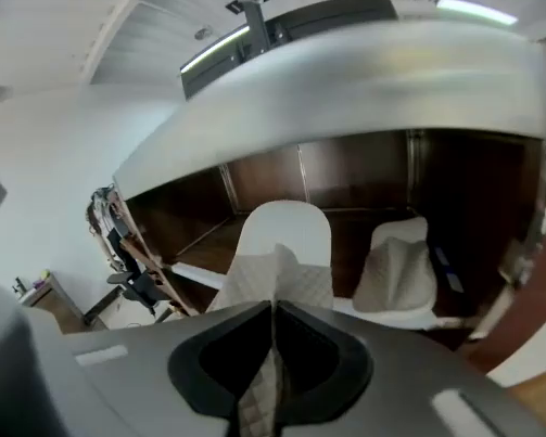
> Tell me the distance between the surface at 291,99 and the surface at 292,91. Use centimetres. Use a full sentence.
The distance of the surface at 291,99 from the surface at 292,91 is about 0.6 centimetres.
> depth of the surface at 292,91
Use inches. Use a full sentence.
The surface at 292,91 has a depth from the camera of 4.0 inches.
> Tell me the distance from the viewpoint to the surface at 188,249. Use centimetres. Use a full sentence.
The distance from the camera to the surface at 188,249 is 52.9 centimetres.
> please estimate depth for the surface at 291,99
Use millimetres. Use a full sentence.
Seen from the camera, the surface at 291,99 lies at a depth of 106 millimetres.
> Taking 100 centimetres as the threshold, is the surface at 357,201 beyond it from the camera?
nope
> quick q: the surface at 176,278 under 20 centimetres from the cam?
nope
